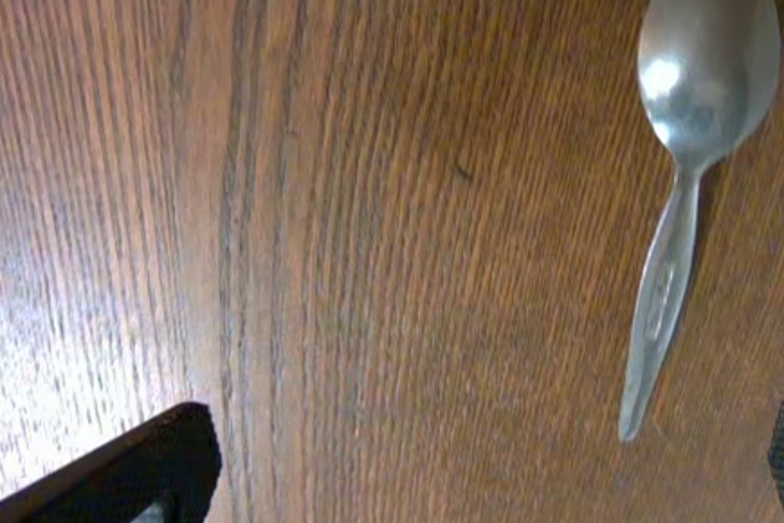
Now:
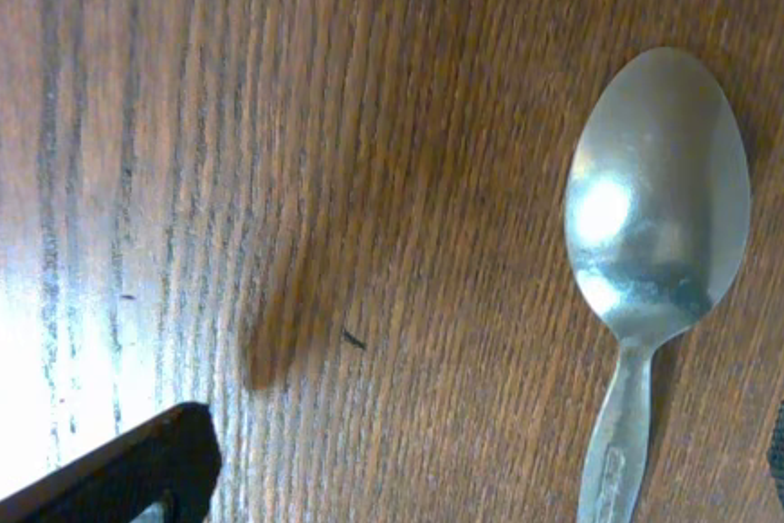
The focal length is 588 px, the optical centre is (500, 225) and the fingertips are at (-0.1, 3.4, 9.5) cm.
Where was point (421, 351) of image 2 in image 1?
[515, 185]
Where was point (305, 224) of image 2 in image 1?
[432, 73]
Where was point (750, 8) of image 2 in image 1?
out of view
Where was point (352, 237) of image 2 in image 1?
[468, 85]
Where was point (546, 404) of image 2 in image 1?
[610, 235]
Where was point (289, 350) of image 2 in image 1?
[412, 181]
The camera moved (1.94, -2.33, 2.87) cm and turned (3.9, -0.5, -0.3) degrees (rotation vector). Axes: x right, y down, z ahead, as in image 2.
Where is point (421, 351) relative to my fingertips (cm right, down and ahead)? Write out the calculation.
In image 1: (515, 185)
Lens distortion: small
Without the rotation = (515, 185) rotated by (-3.9, 0.5, 0.3) degrees = (520, 225)
Disparity in y = 225 - 351 = -126 px
Pixels from centre = 225 - 225 = 0 px
Depth = (focal length × move down - pixels from centre × move ahead) / disparity = (588 × (-2.33) - 0 × 2.87) / (-126) = (-1370.04 - 0) / (-126) = -1370.04 / (-126) = 10.9 cm
Right of the camera = (x - centre x) × depth / focal length = (421 - 500) × 10.9 / 588 = -1.5 cm
Down from the camera = (y - centre y) × depth / focal length = (351 - 225) × 10.9 / 588 = 2.3 cm
Offset = (right, down, depth) - fingertips = (-1.5, 2.3, 10.9) - (-0.1, 3.4, 9.5) = (-1.4, -1.1, 1.4) cm
Between the fingers? no
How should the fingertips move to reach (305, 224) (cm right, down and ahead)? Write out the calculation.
In image 1: (432, 73)
Lens distortion: small
Without the rotation = (432, 73) rotated by (-3.9, 0.5, 0.3) degrees = (439, 115)
Disparity in x = 439 - 305 = 134 px
Pixels from centre = 439 - 500 = -61 px
Depth = (focal length × move right - pixels from centre × move ahead) / disparity = (588 × 1.94 - (-61) × 2.87) / 134 = (1140.72 - (-175.07)) / 134 = 1315.79 / 134 = 9.8 cm
Right of the camera = (x - centre x) × depth / focal length = (305 - 500) × 9.8 / 588 = -3.3 cm
Down from the camera = (y - centre y) × depth / focal length = (224 - 225) × 9.8 / 588 = 0.0 cm
Offset = (right, down, depth) - fingertips = (-3.3, 0.0, 9.8) - (-0.1, 3.4, 9.5) = (-3.2, -3.4, 0.3) cm
Between the fingers? no
